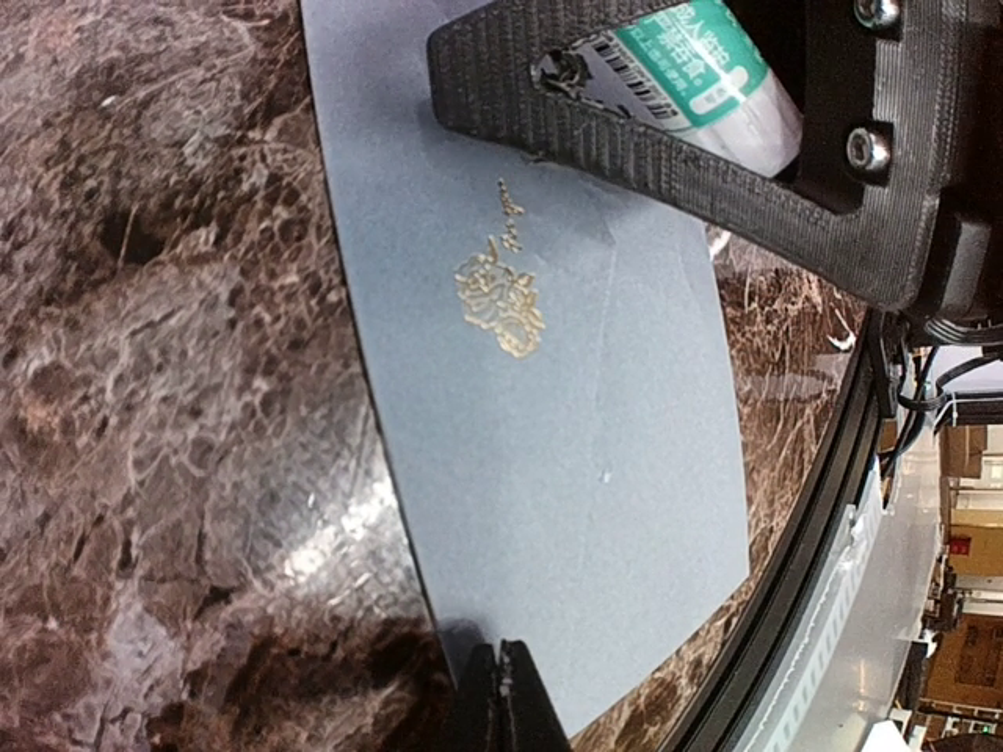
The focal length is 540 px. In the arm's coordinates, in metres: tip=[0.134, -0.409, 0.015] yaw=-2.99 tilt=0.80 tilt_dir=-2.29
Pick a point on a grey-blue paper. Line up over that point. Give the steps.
Grey-blue paper: at (569, 478)
Where the gripper would land: (487, 655)
Offset right in the image ≈ 0.022 m
Offset up in the image ≈ 0.034 m
Image right, in the arm's axes = (cos(yaw), sin(yaw)) = (cos(-2.99), sin(-2.99)) = (-0.989, -0.151)
Image up, in the arm's axes = (-sin(yaw), cos(yaw)) = (0.151, -0.989)
Move = offset right × image right + offset up × image up = 0.022 × (-0.989, -0.151) + 0.034 × (0.151, -0.989) = (-0.017, -0.037) m
Goal = tip + move = (0.134, -0.409) + (-0.017, -0.037) = (0.117, -0.446) m
Distance to move = √((-0.017)² + (-0.037)²) = 0.041 m
Already lined up (within 0.02 m)? 0.041 ≥ 0.02, so no
